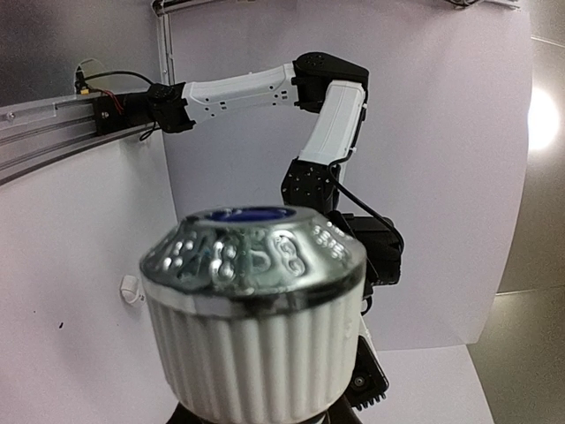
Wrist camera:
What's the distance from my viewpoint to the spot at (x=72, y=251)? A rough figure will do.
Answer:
42 centimeters
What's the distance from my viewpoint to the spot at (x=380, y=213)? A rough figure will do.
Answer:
76 centimeters
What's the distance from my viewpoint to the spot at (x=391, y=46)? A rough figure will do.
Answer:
59 centimeters
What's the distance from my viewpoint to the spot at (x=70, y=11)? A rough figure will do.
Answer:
34 centimeters
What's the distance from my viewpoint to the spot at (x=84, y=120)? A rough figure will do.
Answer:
43 centimeters
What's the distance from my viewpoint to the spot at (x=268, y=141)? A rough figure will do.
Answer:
73 centimeters
